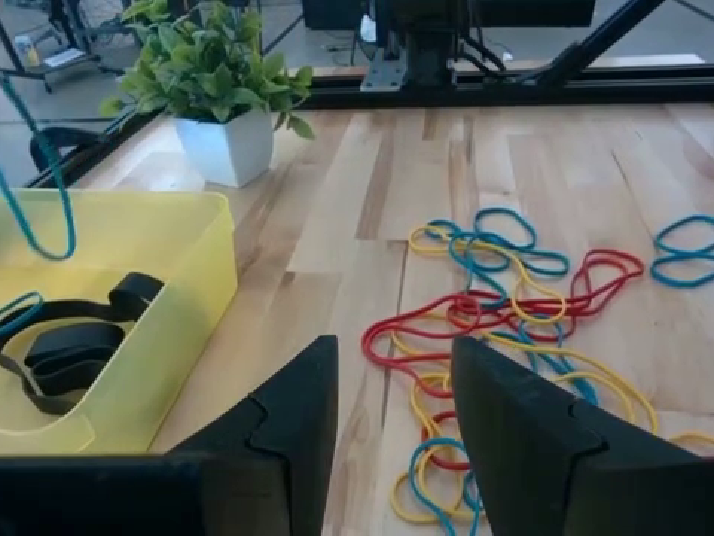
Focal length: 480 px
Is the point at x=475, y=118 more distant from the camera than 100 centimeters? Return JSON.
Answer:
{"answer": false}
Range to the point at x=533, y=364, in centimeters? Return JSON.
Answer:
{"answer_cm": 26.5}
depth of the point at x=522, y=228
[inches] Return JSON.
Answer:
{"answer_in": 14.6}
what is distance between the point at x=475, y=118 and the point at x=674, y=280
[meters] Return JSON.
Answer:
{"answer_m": 0.300}
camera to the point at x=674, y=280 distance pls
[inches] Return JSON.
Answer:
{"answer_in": 12.1}
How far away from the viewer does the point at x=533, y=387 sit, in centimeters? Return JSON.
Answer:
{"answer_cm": 7.9}
